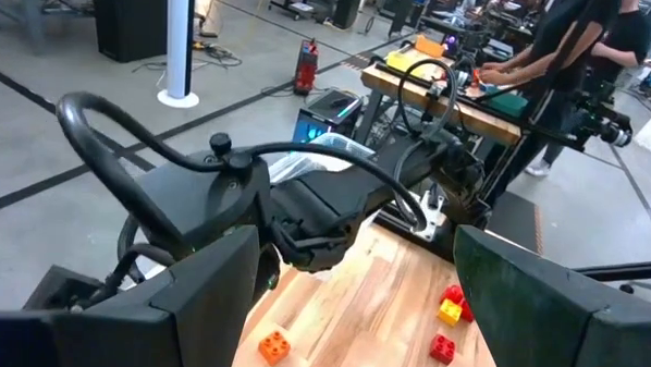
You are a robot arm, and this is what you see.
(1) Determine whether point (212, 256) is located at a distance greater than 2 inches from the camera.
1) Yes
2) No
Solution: 1) Yes
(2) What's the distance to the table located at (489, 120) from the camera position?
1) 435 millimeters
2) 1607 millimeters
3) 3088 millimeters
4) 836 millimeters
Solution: 2) 1607 millimeters
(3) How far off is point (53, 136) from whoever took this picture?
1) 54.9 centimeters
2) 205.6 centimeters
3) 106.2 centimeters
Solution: 2) 205.6 centimeters
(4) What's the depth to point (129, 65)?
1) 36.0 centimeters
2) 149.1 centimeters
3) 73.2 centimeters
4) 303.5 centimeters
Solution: 4) 303.5 centimeters
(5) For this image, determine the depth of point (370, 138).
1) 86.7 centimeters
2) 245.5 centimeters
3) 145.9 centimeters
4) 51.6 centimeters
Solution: 2) 245.5 centimeters
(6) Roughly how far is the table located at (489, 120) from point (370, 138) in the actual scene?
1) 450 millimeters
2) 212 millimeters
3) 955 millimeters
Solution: 3) 955 millimeters
